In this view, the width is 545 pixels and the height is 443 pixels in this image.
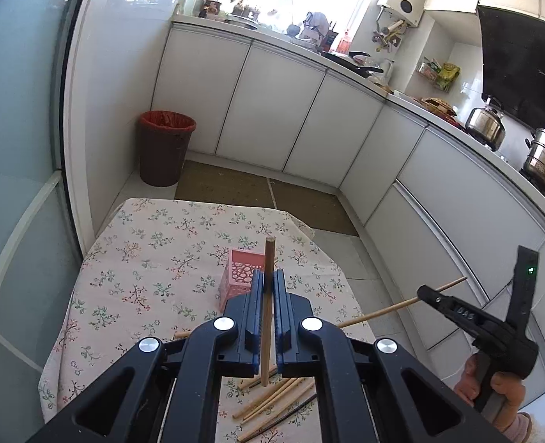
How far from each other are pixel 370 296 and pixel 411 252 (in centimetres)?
26.6

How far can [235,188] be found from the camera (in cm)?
123.6

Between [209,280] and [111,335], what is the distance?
8.84 inches

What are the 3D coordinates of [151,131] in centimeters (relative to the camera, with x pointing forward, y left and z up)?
(83.6, 49.1, 36.4)

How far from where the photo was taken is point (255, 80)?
3.356 feet

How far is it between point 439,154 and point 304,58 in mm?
772

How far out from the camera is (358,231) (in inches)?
52.25

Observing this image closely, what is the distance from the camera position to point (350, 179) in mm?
1427

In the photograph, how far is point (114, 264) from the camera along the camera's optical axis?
0.390m

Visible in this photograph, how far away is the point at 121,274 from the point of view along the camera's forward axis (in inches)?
15.06

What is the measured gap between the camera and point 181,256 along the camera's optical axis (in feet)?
1.560

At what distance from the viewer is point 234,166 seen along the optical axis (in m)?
1.347

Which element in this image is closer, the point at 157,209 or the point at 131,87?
the point at 157,209

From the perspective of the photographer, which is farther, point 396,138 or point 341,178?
point 341,178

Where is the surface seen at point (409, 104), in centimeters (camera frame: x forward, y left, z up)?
(95.4, -68.8, 58.1)

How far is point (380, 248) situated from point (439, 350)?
585 millimetres

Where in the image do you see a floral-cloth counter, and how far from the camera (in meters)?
(153,244), 0.466 meters

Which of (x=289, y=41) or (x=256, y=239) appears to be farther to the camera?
(x=289, y=41)
